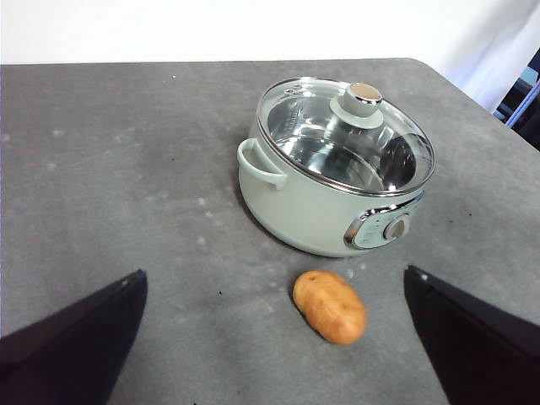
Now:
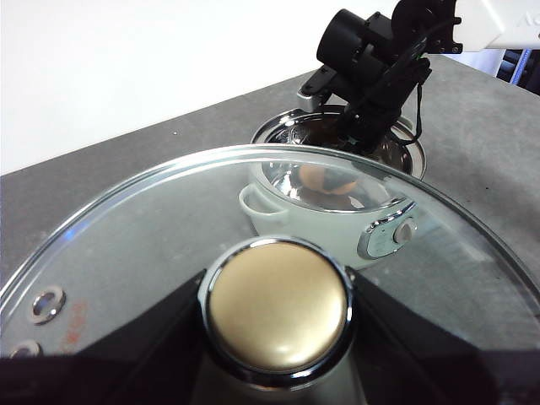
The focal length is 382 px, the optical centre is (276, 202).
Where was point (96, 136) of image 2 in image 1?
[89, 54]
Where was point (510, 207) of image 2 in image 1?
[488, 238]
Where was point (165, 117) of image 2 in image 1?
[168, 58]
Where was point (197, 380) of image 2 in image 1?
moved
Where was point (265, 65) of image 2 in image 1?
[283, 38]
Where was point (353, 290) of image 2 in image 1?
on the gripper
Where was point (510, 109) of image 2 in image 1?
[503, 149]
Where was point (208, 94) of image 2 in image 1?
[218, 48]
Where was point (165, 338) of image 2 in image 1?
on the gripper
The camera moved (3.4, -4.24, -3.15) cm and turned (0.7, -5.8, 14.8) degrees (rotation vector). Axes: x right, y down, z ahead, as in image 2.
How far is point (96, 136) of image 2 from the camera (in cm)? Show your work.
In image 1: (89, 54)
Lens distortion: small
Corrected for the turn = (89, 54) rotated by (-0.7, 5.8, -14.8) degrees = (106, 111)
Parallax in y = 111 - 136 = -25 px
Pixels from centre = 111 - 202 = -91 px
Depth = (focal length · move down - pixels from centre · move ahead) / parallax = (382 · (-4.24) - (-91) · (-3.15)) / (-25) = (-1619.68 - 286.65) / (-25) = -1906.33 / (-25) = 76.3 cm
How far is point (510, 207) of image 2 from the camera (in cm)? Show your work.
In image 1: (488, 238)
Lens distortion: small
Corrected for the turn = (488, 238) rotated by (-0.7, 5.8, -14.8) degrees = (545, 181)
Parallax in x = 545 - 510 = 35 px
Pixels from centre = 545 - 276 = 269 px
Depth = (focal length · move right - pixels from centre · move ahead) / parallax = (382 · 3.4 - 269 · (-3.15)) / 35 = (1298.8 - (-847.35)) / 35 = 2146.15 / 35 = 61.3 cm
